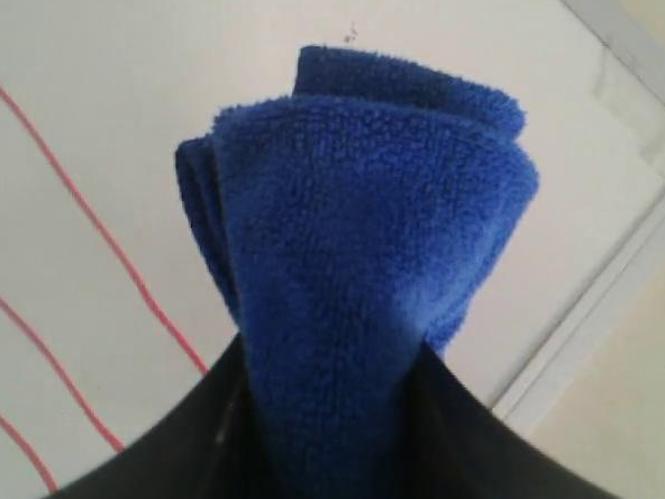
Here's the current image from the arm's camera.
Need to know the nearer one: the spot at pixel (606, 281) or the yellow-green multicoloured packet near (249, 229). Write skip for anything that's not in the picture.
skip
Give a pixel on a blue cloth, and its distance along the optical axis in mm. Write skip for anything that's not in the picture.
(355, 200), 86 millimetres
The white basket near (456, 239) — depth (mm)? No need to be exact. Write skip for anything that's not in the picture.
skip
